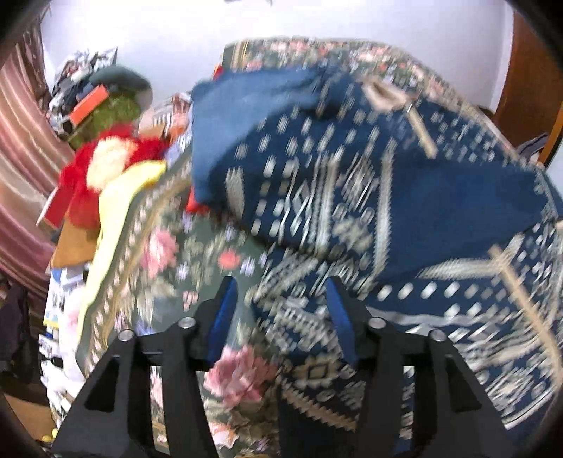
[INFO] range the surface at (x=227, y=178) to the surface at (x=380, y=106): 0.24 m
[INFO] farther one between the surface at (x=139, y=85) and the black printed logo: black printed logo not visible
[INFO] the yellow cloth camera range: 0.26 m
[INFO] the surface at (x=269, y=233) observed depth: 0.20 m
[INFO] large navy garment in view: yes
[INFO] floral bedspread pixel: (x=169, y=254)
